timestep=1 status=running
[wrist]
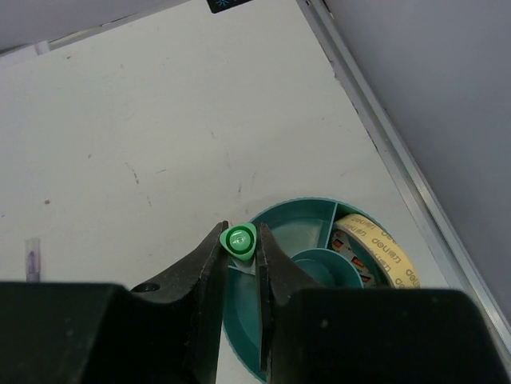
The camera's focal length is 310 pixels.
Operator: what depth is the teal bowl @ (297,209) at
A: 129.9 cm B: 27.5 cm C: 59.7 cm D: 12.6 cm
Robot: B
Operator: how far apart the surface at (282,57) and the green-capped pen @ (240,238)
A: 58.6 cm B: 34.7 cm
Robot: B
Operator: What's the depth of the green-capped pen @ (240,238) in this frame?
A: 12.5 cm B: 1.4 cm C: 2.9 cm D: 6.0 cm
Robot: A
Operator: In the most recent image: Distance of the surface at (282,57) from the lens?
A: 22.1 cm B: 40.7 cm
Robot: B
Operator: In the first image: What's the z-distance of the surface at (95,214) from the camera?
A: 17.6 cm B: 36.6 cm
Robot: B
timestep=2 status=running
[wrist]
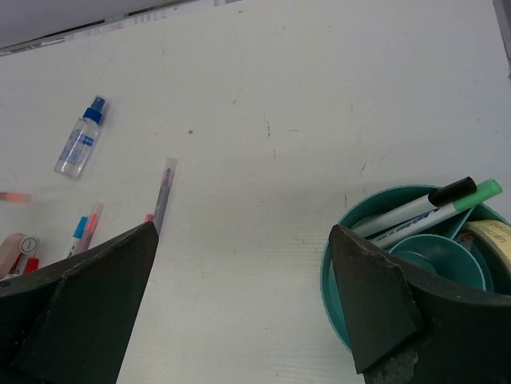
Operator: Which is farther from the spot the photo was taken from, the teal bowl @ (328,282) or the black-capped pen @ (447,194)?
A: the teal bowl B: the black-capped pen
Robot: A
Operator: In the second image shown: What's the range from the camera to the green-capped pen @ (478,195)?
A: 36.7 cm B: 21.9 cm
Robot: B
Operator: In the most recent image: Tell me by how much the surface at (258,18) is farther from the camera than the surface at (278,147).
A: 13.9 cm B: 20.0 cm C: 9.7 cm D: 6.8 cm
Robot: D
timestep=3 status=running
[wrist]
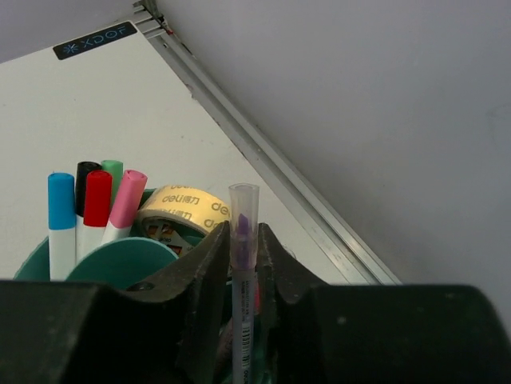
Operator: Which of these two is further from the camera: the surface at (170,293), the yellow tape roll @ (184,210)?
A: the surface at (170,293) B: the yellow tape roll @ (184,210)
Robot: B
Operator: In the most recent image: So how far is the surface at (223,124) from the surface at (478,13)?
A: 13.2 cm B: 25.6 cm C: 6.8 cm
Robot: B
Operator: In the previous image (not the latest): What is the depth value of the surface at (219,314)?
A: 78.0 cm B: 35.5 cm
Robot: B
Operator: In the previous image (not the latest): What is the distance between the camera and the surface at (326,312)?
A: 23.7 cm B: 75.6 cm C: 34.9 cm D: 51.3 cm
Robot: A
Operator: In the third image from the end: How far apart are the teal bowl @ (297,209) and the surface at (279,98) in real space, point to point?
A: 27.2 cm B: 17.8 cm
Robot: B
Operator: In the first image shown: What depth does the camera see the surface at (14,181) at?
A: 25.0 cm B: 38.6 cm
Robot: B
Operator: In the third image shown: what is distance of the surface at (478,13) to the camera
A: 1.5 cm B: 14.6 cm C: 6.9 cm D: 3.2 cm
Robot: B
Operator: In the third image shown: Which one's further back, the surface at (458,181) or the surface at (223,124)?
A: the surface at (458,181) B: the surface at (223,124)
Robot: B
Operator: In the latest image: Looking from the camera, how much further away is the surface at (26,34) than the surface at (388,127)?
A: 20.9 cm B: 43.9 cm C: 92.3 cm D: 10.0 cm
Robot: A
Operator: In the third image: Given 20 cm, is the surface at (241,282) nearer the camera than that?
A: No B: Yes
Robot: B
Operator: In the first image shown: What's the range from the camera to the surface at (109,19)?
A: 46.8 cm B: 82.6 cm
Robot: A
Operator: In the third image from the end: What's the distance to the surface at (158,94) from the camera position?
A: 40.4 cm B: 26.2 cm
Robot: A
